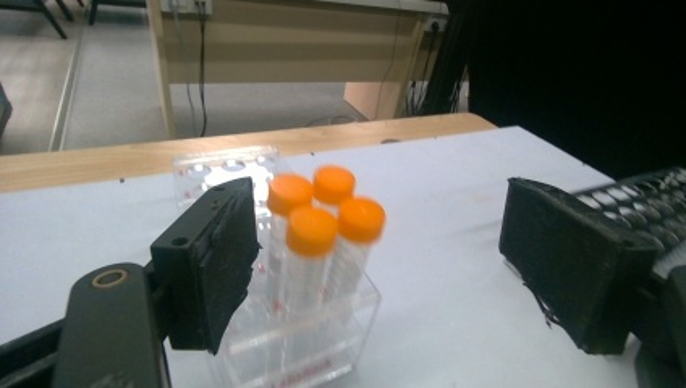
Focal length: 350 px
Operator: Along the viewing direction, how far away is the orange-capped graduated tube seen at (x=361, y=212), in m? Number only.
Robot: 0.151
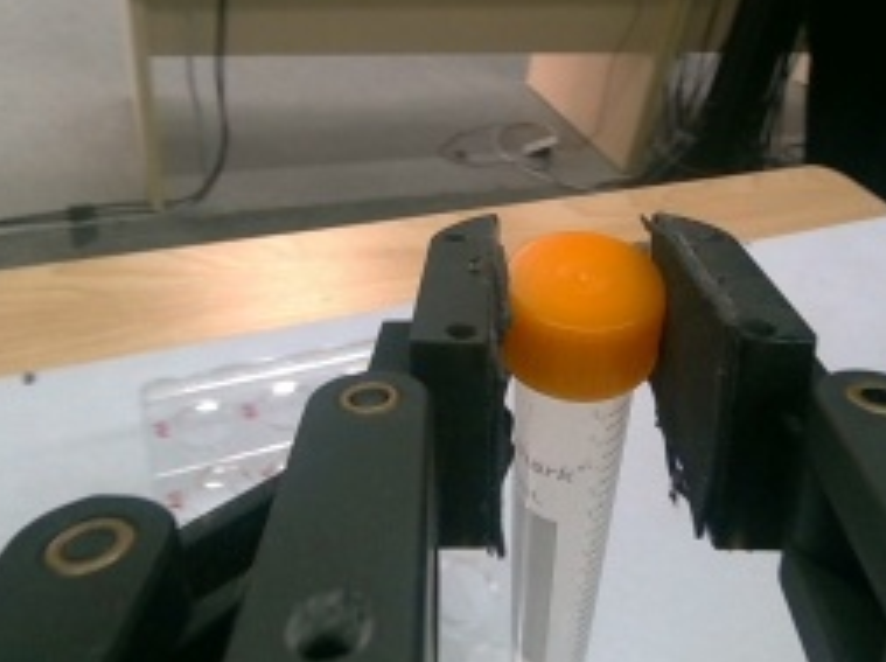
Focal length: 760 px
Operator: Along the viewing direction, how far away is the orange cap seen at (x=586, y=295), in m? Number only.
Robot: 0.093
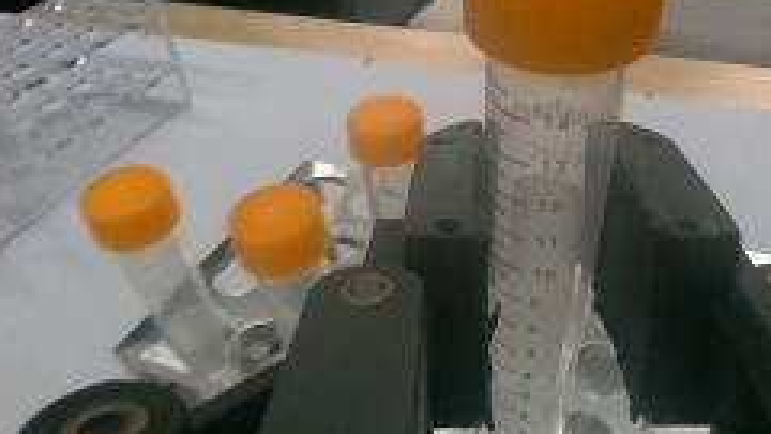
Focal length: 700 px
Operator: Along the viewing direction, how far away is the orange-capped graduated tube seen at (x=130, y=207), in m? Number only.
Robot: 0.163
